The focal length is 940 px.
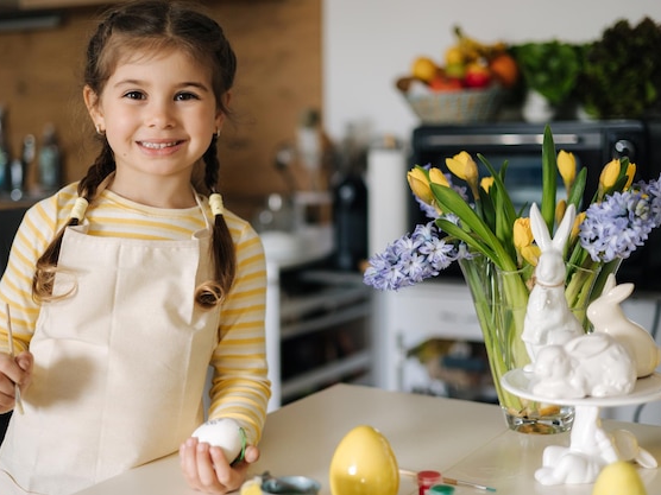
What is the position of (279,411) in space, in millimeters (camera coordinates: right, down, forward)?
(-71, 230, 1323)

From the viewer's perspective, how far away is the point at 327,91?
317 cm

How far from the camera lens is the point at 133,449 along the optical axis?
3.68ft

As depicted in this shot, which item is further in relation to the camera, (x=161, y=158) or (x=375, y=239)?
(x=375, y=239)

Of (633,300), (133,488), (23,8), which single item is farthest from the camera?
(23,8)

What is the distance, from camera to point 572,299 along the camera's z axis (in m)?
1.13

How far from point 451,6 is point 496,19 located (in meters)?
0.15

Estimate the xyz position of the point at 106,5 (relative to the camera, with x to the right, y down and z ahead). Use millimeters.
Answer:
(-812, -879, 3404)

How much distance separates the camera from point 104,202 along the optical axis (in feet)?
3.92

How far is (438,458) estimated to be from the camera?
3.62ft

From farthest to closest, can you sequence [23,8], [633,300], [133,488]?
[23,8], [633,300], [133,488]

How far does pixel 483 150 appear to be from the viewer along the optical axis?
2.51 m

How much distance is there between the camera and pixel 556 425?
117cm

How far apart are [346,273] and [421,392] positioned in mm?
408

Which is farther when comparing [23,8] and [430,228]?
[23,8]

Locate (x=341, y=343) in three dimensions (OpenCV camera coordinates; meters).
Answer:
(0.04, 0.30, 2.95)

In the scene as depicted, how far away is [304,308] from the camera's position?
2.73 metres

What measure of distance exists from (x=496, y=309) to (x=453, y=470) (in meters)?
0.22

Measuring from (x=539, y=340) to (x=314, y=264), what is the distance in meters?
1.88

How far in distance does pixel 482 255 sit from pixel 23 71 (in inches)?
125

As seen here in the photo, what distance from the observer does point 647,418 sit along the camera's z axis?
2.32 metres

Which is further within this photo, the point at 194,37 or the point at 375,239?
the point at 375,239

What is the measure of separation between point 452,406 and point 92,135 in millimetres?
645
